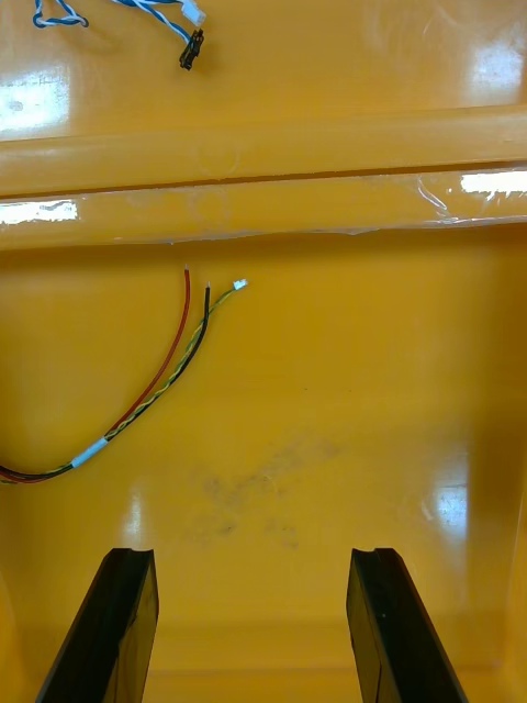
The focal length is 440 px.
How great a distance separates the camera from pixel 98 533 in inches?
9.66

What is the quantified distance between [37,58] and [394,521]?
28.1 centimetres

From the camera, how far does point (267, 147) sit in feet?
0.416

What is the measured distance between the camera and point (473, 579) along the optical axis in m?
0.252

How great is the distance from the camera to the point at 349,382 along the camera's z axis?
21.7cm

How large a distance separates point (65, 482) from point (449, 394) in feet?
0.686

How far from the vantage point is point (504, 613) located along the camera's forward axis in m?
0.259

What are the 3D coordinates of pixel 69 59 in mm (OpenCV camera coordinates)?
(-76, -120, 177)

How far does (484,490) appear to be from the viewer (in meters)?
0.235

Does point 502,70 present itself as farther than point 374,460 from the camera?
No

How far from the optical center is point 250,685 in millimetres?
273

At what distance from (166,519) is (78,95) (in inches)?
8.36

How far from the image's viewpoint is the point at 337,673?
272 millimetres

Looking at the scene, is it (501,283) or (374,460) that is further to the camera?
(374,460)

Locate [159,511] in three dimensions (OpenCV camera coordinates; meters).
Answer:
(-0.053, 0.089, 0.241)

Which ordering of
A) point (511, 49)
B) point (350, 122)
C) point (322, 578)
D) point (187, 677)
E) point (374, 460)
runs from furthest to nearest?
point (187, 677) → point (322, 578) → point (374, 460) → point (511, 49) → point (350, 122)

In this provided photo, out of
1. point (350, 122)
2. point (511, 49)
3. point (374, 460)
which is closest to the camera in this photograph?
point (350, 122)

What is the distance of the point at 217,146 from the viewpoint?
0.127 metres

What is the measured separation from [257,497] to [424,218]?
6.60 inches

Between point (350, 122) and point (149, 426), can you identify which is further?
point (149, 426)

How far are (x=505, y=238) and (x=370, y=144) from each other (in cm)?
10.7

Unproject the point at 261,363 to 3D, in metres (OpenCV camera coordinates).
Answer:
(0.004, 0.006, 0.215)

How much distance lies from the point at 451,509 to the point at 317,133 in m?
0.209
